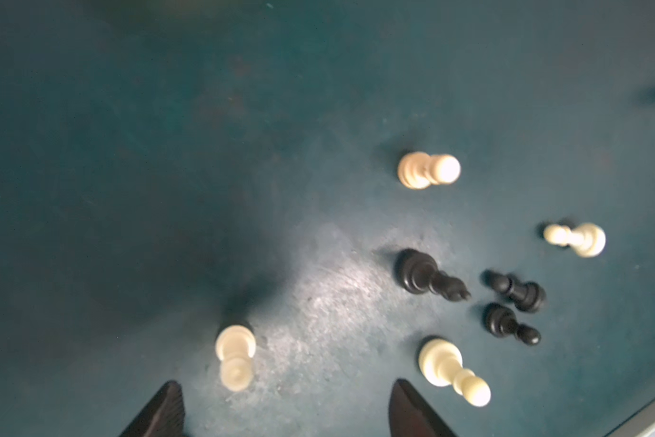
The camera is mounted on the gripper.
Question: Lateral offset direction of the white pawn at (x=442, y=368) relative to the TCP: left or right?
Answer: right

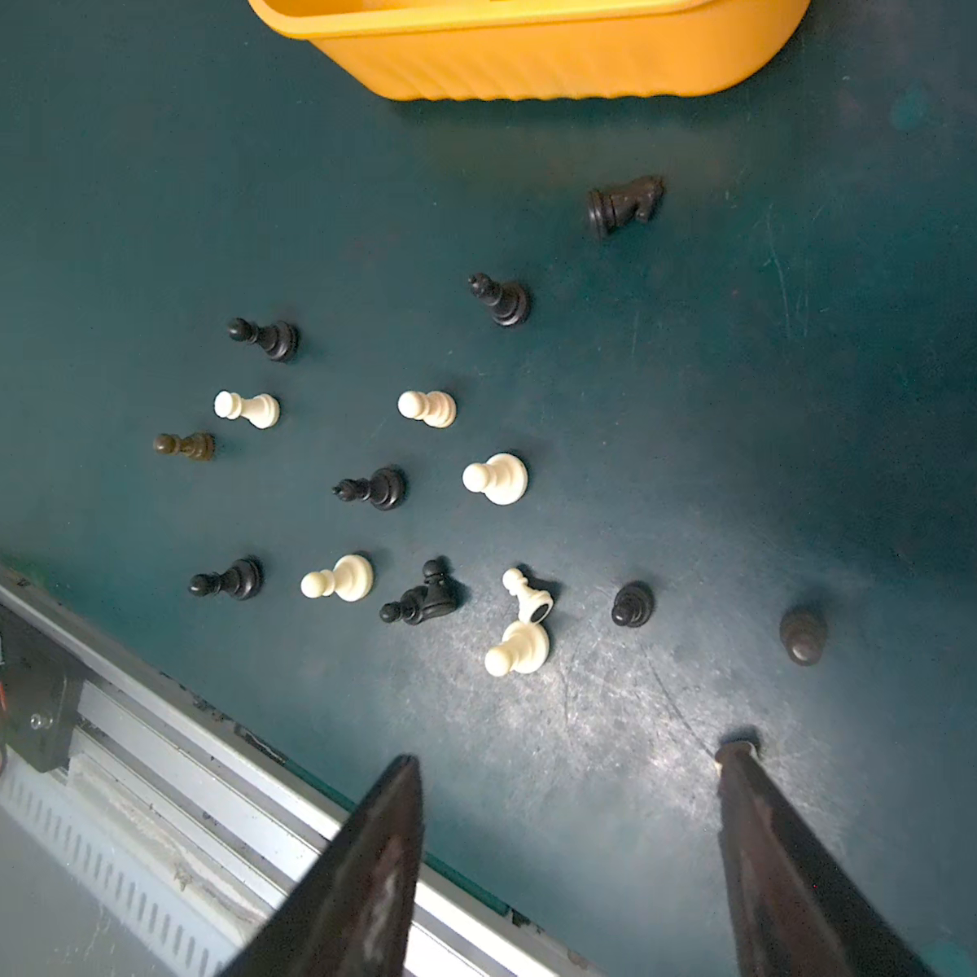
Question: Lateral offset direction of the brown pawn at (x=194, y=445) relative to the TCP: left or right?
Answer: left

